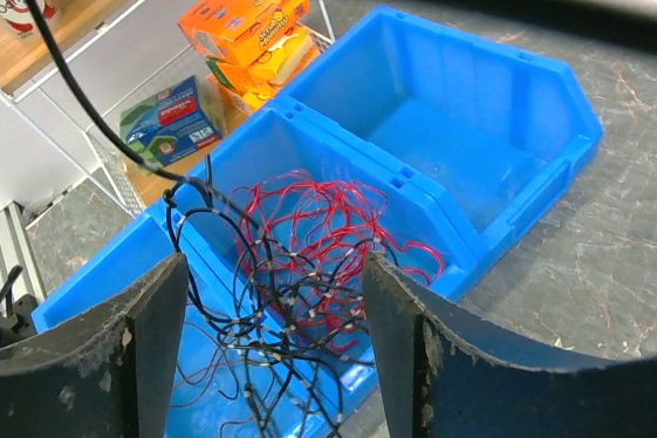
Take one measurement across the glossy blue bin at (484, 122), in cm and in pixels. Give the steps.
Physical span ≈ 24.8 cm
Edge pixels: (353, 28), (560, 196)
Span in pixels = √((560 − 353)² + (196 − 28)²) = 267 px
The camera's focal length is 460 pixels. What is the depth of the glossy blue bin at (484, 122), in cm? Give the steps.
Distance = focal length × physical span / span in pixels = 460 × 24.8 / 267 = 42.7 cm
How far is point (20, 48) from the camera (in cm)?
40.3
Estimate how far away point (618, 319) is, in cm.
33.9
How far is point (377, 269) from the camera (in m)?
0.129
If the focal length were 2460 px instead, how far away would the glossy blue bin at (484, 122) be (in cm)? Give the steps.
Distance = focal length × physical span / span in pixels = 2460 × 24.8 / 267 = 228.5 cm
